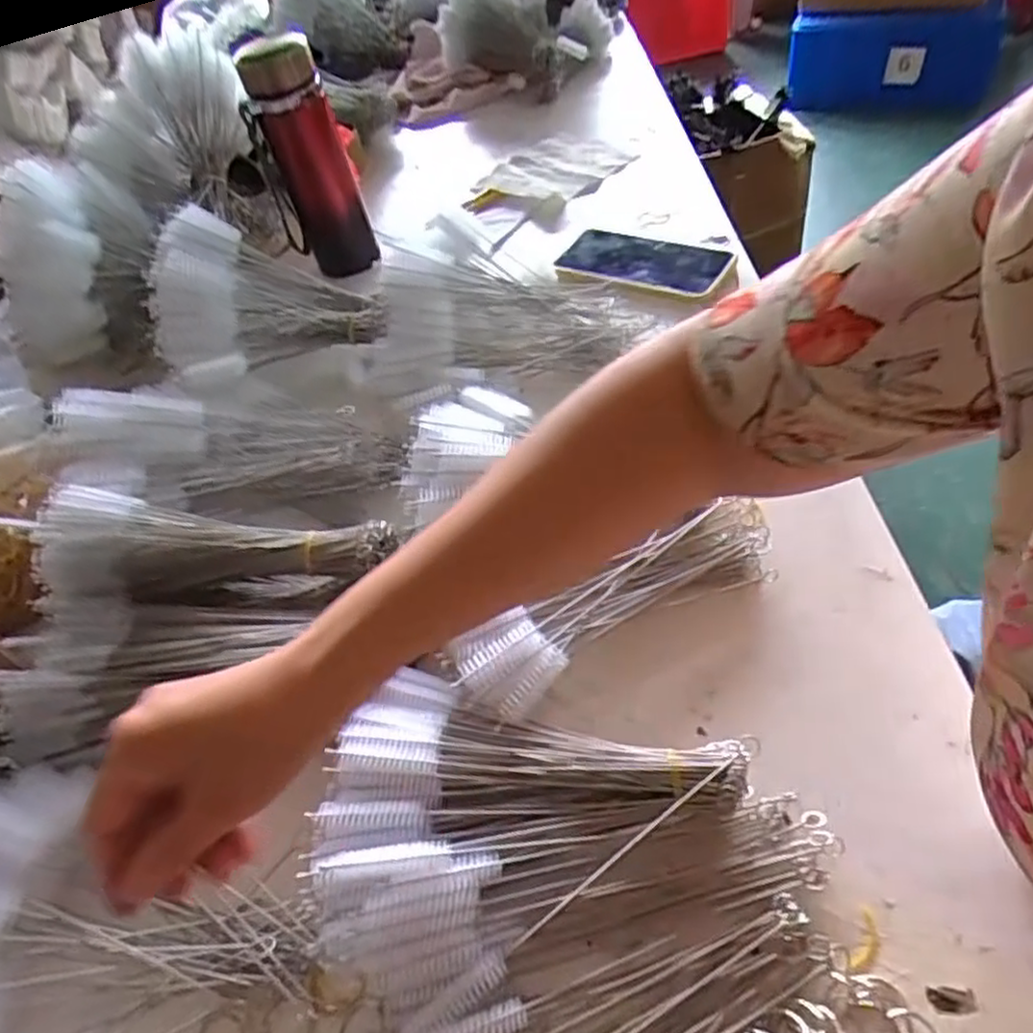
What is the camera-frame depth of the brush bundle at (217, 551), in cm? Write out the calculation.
Edges: (36, 518), (384, 560)
Real size across the view ≈ 21.9 cm
Apparent size = √((384 - 36)² + (560 - 518)²) = 351 px
Focal length ≈ 710 px
Distance = focal length × real size / apparent size = 710 × 21.9 / 351 = 44.3 cm
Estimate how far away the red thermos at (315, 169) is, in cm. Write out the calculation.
Edges: (259, 38), (348, 276)
Real size across the view ≈ 25.2 cm
Apparent size = √((348 - 259)² + (276 - 38)²) = 254 px
Distance = focal length × real size / apparent size = 710 × 25.2 / 254 = 70.4 cm
